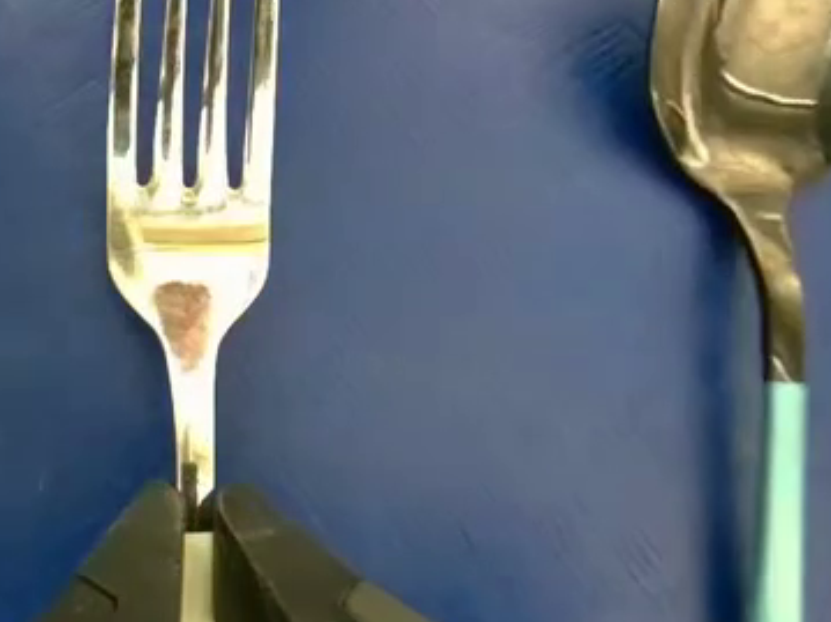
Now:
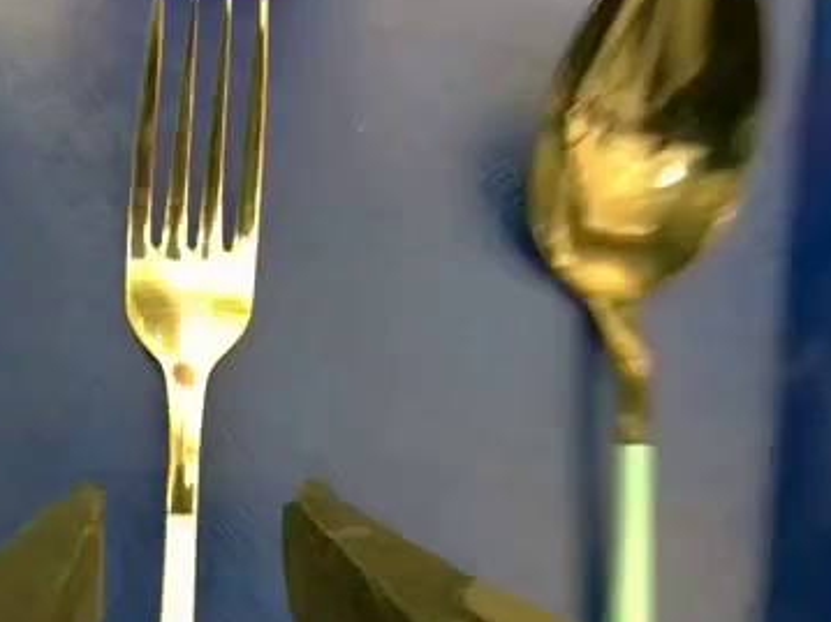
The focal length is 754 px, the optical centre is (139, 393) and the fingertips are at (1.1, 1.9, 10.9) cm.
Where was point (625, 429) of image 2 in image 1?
[775, 363]
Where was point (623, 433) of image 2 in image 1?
[773, 368]
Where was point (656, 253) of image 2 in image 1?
[814, 138]
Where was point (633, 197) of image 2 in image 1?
[793, 55]
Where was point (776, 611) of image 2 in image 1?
out of view
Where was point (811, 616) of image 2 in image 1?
out of view
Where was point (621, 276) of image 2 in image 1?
[769, 167]
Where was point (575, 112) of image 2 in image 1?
out of view
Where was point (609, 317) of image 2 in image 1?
[751, 224]
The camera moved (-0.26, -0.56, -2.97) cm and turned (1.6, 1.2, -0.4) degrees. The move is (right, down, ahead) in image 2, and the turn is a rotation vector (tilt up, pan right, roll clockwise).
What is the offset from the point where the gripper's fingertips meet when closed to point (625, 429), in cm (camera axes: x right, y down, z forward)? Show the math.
In image 1: (775, 363)
Lens distortion: small
Corrected for the turn = (775, 363) rotated by (-1.6, -1.2, 0.4) degrees = (748, 389)
Parallax in x = 748 - 625 = 123 px
Pixels from centre = 748 - 139 = 609 px
Depth = (focal length * move right - pixels from centre * move ahead) / parallax = (754 * (-0.26) - 609 * (-2.97)) / 123 = (-196.04 - (-1808.73)) / 123 = 1612.69 / 123 = 13.1 cm
Right of the camera: about 8.6 cm
Down from the camera: about 0.6 cm
Offset = (right, down, depth) - fingertips = (8.6, 0.6, 13.1) - (1.1, 1.9, 10.9) = (7.5, -1.3, 2.2) cm
Between the fingers? no
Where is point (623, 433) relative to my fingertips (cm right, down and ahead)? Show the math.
In image 1: (773, 368)
Lens distortion: small
Corrected for the turn = (773, 368) rotated by (-1.6, -1.2, 0.4) degrees = (746, 394)
Parallax in x = 746 - 623 = 123 px
Pixels from centre = 746 - 139 = 607 px
Depth = (focal length * move right - pixels from centre * move ahead) / parallax = (754 * (-0.26) - 607 * (-2.97)) / 123 = (-196.04 - (-1802.79)) / 123 = 1606.75 / 123 = 13.1 cm
Right of the camera: about 8.6 cm
Down from the camera: about 0.7 cm
Offset = (right, down, depth) - fingertips = (8.6, 0.7, 13.1) - (1.1, 1.9, 10.9) = (7.5, -1.2, 2.2) cm
Between the fingers? no
